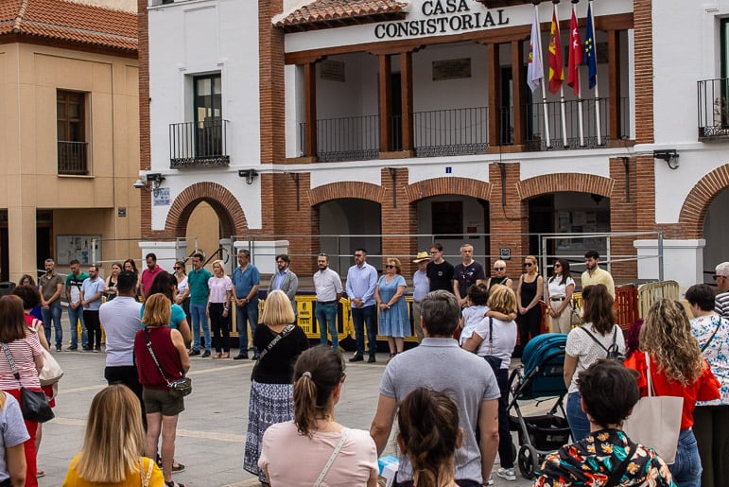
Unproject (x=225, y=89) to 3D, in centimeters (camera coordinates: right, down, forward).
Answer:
(-315, -350, 2634)

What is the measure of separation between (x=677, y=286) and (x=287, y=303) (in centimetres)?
924

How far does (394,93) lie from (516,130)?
4824 mm

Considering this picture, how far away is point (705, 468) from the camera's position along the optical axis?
28.8 ft

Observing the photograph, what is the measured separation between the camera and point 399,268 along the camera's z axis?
2365cm

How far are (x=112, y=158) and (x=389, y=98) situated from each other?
10446 millimetres

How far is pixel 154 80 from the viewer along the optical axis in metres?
27.2

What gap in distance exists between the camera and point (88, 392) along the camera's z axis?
16.2 metres

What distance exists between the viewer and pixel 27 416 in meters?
8.25

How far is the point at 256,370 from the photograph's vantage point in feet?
29.5

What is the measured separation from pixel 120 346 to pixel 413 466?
7.19 m

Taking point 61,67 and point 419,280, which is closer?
point 419,280

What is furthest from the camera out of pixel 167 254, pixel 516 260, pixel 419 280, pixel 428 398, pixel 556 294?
pixel 167 254

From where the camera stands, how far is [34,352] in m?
9.22

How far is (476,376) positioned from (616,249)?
16264mm

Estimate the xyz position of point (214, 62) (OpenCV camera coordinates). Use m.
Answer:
(-3.42, -4.11, 26.42)

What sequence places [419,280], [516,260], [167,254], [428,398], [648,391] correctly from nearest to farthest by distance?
[428,398] < [648,391] < [419,280] < [516,260] < [167,254]

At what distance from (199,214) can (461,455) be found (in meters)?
25.5

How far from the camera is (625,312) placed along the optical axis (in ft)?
49.6

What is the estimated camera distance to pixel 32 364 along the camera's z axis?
9.11 meters

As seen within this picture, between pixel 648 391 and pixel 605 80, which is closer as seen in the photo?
pixel 648 391

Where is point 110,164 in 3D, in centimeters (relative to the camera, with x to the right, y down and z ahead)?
(-718, -224, 3273)

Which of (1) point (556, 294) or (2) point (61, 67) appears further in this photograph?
(2) point (61, 67)
